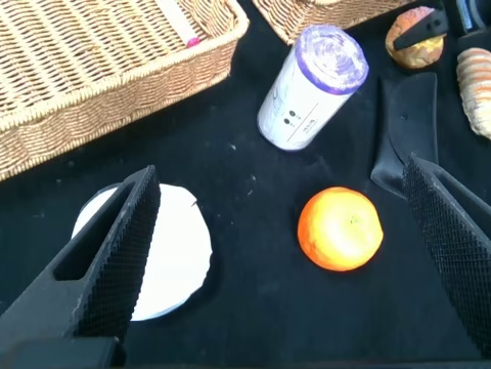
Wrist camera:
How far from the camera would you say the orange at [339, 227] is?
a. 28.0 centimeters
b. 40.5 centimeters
a
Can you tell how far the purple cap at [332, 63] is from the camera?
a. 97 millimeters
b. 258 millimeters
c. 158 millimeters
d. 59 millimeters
b
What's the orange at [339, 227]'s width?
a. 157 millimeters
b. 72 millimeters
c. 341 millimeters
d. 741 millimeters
b
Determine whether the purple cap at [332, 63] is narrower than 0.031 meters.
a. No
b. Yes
a
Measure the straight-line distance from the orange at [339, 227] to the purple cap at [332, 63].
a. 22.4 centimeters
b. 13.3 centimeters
b
